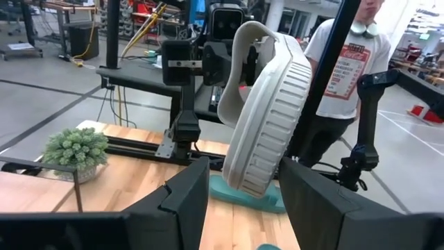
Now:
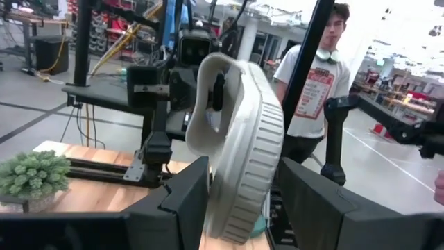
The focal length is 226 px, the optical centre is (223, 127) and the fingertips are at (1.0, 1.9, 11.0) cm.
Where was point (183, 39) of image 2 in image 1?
[215, 11]
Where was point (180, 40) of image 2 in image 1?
[212, 13]
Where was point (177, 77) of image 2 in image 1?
[210, 51]
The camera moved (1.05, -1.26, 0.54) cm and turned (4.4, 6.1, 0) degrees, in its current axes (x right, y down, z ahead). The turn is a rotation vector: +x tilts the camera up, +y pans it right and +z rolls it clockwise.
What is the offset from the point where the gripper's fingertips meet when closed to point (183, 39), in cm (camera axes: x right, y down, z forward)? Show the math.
Same point in image 1: (215, 11)
Lens distortion: small
Corrected for the turn = (215, 11) rotated by (-4.4, -6.1, 0) degrees = (191, 31)
Shift in x = 191 - 183 = 8 px, too small to triangulate
Depth ≈ 31.2 cm
Right of the camera = (x - centre x) · depth / focal length = (183 - 223) · 31.2 / 226 = -5.5 cm
Down from the camera = (y - centre y) · depth / focal length = (39 - 127) · 31.2 / 226 = -12.1 cm
Offset = (right, down, depth) - fingertips = (-5.5, -12.1, 31.2) - (1.0, 1.9, 11.0) = (-6.5, -14.0, 20.2) cm
Between the fingers? no
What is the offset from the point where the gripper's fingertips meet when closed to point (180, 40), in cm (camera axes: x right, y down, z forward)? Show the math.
Same point in image 1: (212, 13)
Lens distortion: small
Corrected for the turn = (212, 13) rotated by (-4.4, -6.1, 0) degrees = (188, 33)
Shift in x = 188 - 180 = 8 px, too small to triangulate
Depth ≈ 31.3 cm
Right of the camera = (x - centre x) · depth / focal length = (180 - 223) · 31.3 / 226 = -6.0 cm
Down from the camera = (y - centre y) · depth / focal length = (40 - 127) · 31.3 / 226 = -12.0 cm
Offset = (right, down, depth) - fingertips = (-6.0, -12.0, 31.3) - (1.0, 1.9, 11.0) = (-7.0, -13.9, 20.3) cm
Between the fingers? no
